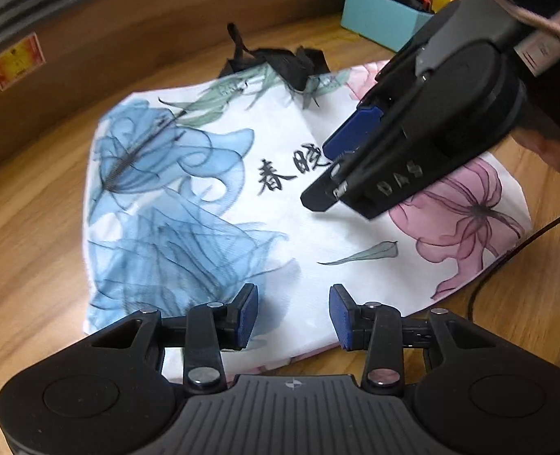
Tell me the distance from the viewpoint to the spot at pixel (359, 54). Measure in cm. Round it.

39

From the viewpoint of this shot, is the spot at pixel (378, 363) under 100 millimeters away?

Yep

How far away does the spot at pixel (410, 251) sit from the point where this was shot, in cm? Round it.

20

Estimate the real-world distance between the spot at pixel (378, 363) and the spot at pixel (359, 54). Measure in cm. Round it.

45

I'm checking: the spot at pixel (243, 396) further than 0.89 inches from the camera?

Yep

